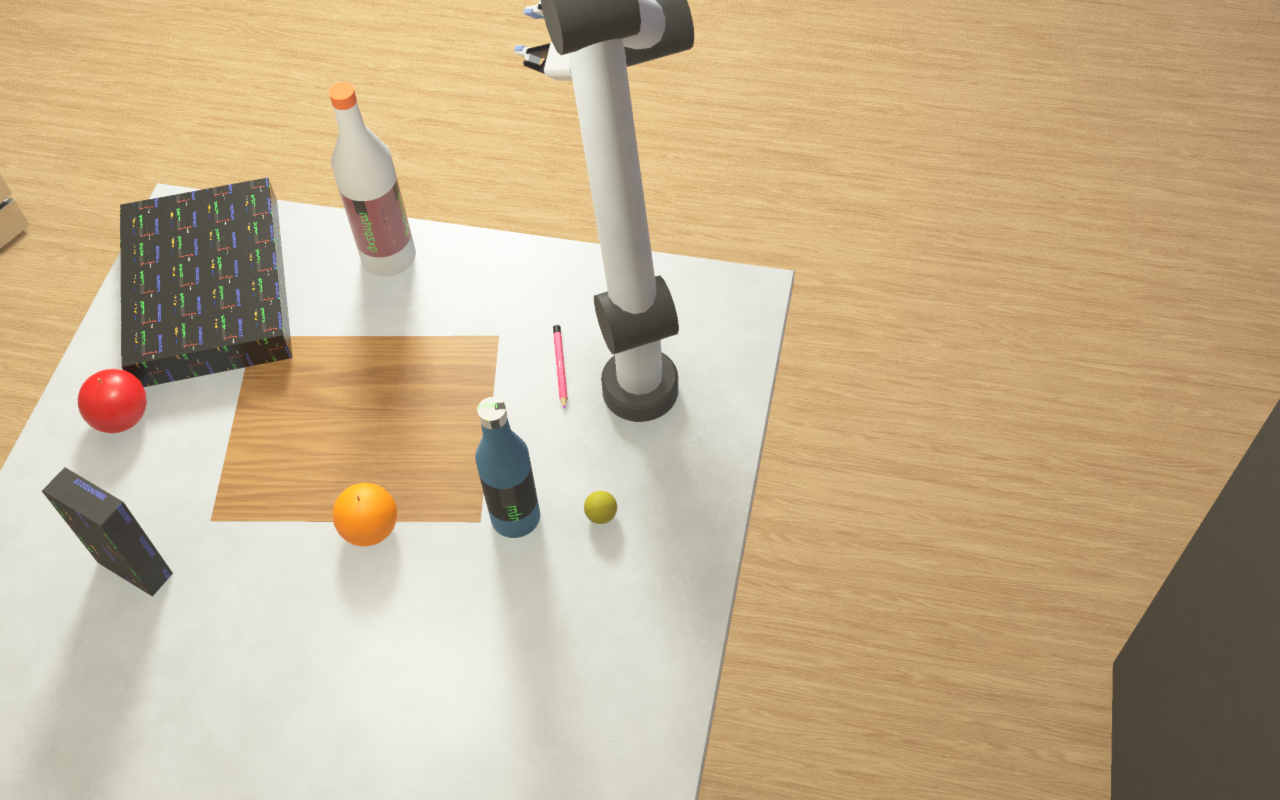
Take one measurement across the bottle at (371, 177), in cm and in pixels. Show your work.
Real size ≈ 7.2 cm
Edge pixels: (338, 186), (394, 171)
Size in pixels = √((394 − 338)² + (186 − 171)²) = 58 px
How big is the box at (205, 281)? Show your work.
Real size ≈ 21.3 cm
Edge pixels: (121, 290), (284, 274)
Size in pixels = √((284 − 121)² + (290 − 274)²) = 164 px
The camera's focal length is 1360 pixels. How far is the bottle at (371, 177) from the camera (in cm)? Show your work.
Depth = focal length × real size / size in pixels = 1360 × 7.2 / 58 = 168.8 cm
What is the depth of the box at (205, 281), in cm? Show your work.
Depth = focal length × real size / size in pixels = 1360 × 21.3 / 164 = 176.6 cm
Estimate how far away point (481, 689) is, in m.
1.508
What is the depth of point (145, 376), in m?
1.738
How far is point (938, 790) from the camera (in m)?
2.077
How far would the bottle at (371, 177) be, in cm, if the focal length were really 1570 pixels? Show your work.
Depth = focal length × real size / size in pixels = 1570 × 7.2 / 58 = 194.9 cm
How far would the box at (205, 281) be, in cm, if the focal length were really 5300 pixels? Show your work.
Depth = focal length × real size / size in pixels = 5300 × 21.3 / 164 = 688.4 cm
